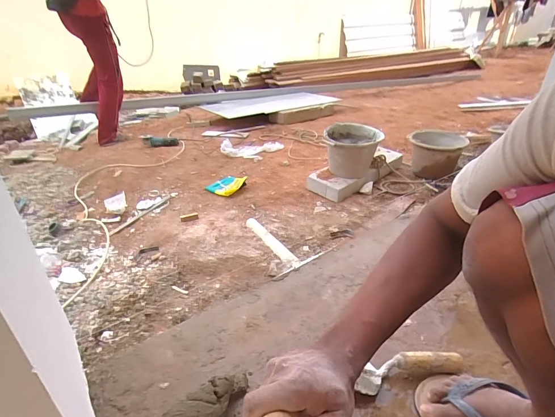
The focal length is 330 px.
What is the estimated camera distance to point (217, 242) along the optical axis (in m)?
1.305

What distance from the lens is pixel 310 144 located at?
232.0cm

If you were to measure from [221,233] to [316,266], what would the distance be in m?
0.582

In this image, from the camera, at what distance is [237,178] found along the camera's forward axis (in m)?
1.754

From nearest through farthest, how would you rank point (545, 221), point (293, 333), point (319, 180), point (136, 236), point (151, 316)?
point (545, 221) < point (293, 333) < point (151, 316) < point (136, 236) < point (319, 180)

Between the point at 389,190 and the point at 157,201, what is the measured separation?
1171mm

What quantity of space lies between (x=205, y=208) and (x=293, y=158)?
0.759 metres

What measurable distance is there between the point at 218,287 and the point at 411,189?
1104 millimetres

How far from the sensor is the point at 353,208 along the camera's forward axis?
148.1 centimetres

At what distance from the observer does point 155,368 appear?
0.613 meters

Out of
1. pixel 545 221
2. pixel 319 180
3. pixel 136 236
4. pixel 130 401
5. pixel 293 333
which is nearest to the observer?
pixel 545 221

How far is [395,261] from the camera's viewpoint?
1.313 ft

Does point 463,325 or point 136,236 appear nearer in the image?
point 463,325

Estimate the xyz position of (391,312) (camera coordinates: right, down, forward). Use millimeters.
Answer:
(129, 117, 369)

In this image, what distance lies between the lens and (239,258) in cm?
117.3

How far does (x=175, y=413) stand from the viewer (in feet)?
1.606

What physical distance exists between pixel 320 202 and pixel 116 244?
0.935 m

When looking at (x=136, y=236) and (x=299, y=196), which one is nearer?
(x=136, y=236)

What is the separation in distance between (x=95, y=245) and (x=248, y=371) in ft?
3.697

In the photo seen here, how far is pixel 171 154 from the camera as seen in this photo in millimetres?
2204

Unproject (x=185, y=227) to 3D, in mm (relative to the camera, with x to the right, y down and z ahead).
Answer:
(-404, 83, 1430)

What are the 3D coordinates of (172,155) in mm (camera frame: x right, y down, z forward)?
(-705, -351, 2183)

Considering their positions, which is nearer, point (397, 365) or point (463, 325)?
point (397, 365)
